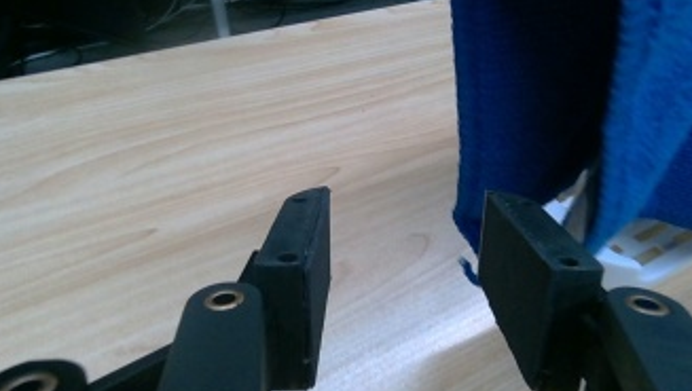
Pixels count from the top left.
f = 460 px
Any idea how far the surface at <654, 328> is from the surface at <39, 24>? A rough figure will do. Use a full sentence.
Between the surface at <654, 328> and the surface at <39, 24>, the distance is 1.90m.

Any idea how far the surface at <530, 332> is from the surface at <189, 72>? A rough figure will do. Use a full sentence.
Between the surface at <530, 332> and the surface at <189, 72>, the distance is 0.30m.

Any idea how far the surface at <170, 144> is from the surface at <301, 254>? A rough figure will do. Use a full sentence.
Between the surface at <170, 144> and the surface at <301, 254>, the distance is 0.22m.

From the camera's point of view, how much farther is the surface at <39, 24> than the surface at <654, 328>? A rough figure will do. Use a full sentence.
The range offset of the surface at <39, 24> beyond the surface at <654, 328> is 1.48m.

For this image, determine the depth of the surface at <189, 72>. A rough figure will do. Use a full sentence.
The z-distance from the camera to the surface at <189, 72> is 0.32m.

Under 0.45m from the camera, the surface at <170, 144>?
yep

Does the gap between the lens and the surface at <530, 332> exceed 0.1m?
nope

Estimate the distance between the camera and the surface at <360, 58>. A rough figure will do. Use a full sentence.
From the viewpoint of this photo, the surface at <360, 58> is 0.34m away.

